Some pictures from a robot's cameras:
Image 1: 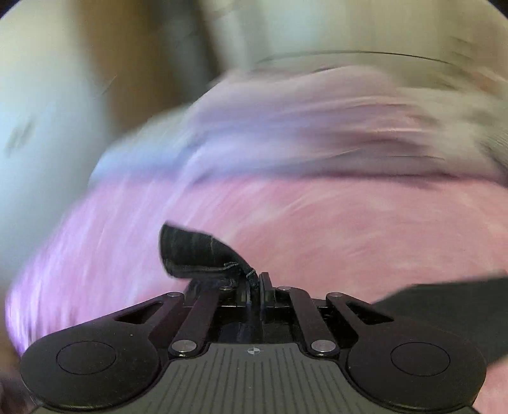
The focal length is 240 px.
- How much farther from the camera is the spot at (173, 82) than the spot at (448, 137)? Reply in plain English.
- It's 5.7 feet farther away.
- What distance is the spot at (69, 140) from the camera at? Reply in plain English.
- Close to 4.5 feet.
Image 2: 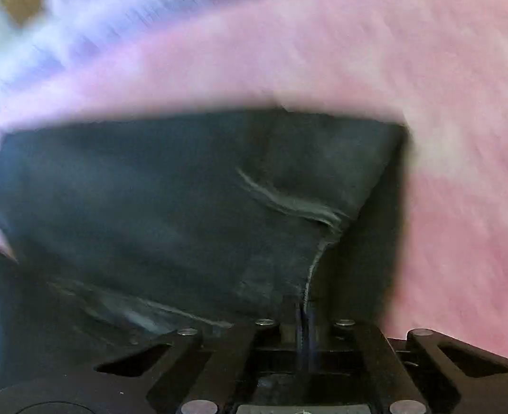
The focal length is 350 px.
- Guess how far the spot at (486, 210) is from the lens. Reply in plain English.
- I'd say 0.6 feet.
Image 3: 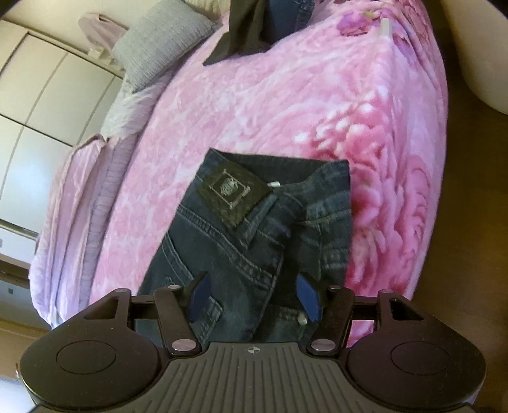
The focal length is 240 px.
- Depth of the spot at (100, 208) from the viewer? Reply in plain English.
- Looks like 2.3 feet.
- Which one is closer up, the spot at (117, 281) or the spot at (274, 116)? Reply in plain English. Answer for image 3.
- The spot at (274, 116) is the nearer one.
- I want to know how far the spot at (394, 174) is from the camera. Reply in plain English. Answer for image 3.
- It's roughly 0.6 feet from the lens.
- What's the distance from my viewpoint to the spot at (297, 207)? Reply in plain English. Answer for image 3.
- Approximately 0.6 feet.
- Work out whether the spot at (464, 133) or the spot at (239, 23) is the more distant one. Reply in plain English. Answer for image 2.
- The spot at (239, 23) is farther.
